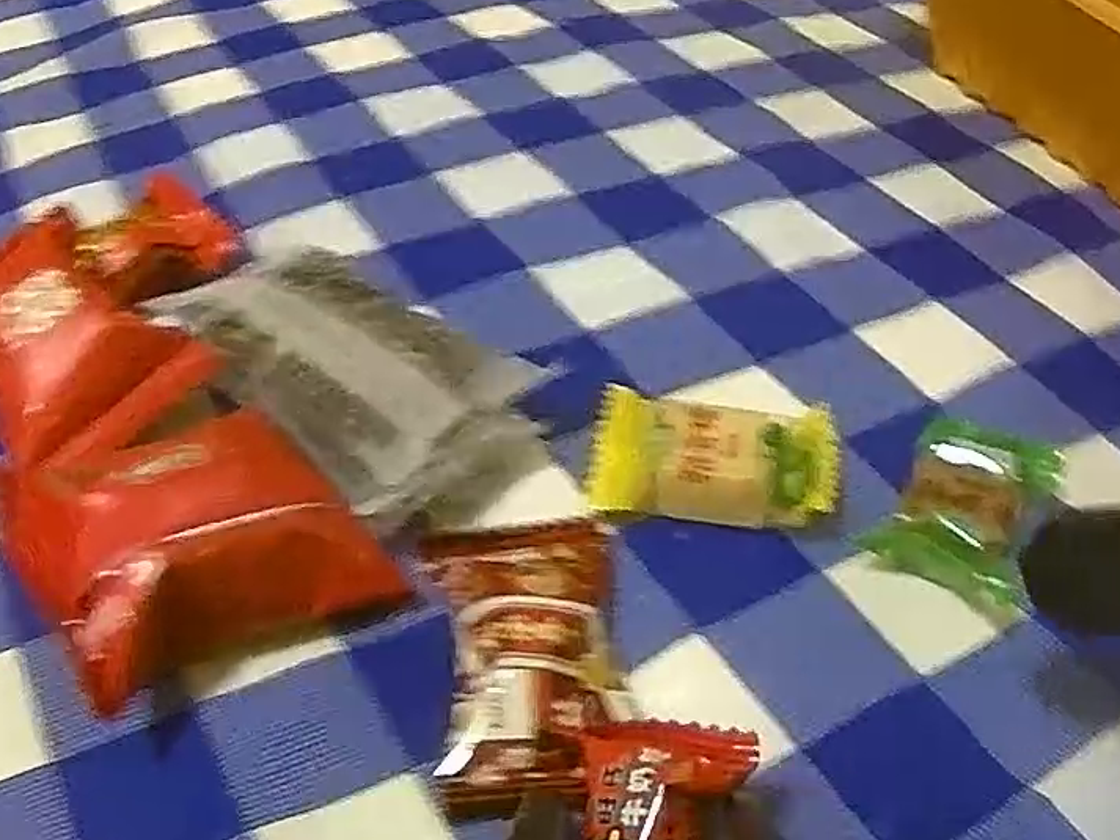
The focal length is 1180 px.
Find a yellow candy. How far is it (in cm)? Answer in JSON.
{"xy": [712, 456], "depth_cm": 21.9}
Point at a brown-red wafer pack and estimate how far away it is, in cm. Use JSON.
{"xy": [520, 649], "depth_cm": 18.7}
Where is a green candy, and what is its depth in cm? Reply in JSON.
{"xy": [963, 515], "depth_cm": 21.0}
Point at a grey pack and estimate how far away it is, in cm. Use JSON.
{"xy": [347, 382], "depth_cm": 21.7}
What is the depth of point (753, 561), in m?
0.22
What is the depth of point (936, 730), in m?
0.19
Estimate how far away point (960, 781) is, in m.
0.18
